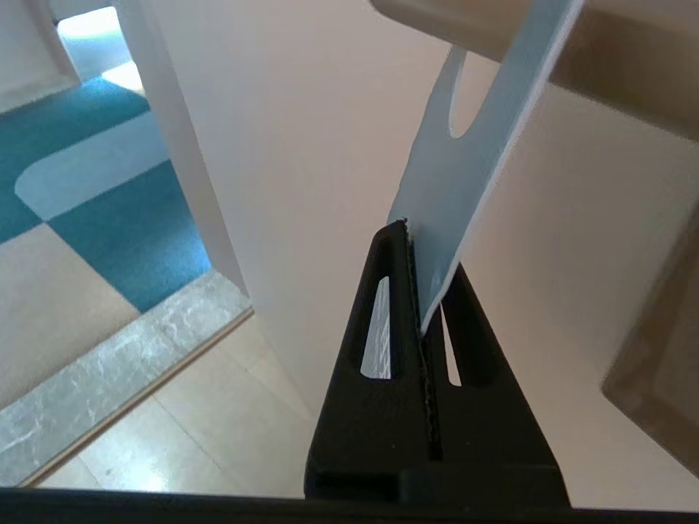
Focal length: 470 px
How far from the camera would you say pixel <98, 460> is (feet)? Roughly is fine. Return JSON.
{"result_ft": 4}
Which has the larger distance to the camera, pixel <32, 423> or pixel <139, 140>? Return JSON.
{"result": "pixel <139, 140>"}
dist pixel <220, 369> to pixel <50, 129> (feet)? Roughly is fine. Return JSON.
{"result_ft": 6}
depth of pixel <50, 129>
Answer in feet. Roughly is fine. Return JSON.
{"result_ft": 8}
